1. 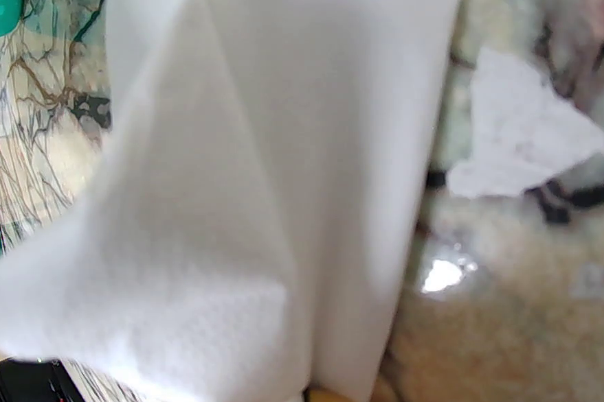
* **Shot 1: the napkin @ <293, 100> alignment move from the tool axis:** 0 cm to the left; 6 cm up
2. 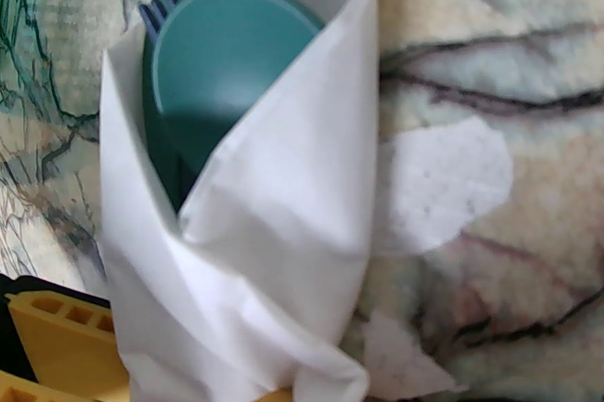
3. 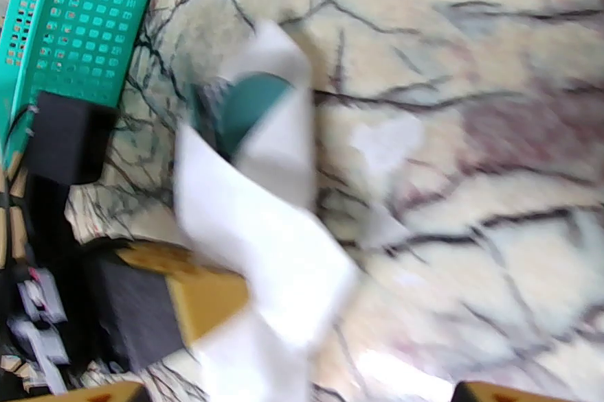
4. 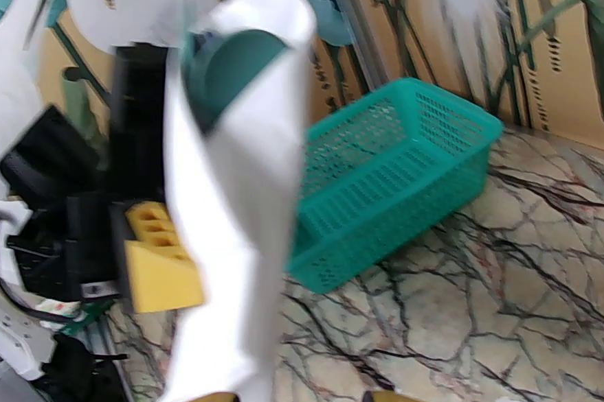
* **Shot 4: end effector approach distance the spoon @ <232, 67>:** 11 cm
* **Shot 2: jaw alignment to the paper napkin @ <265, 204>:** 1 cm to the left; 4 cm up
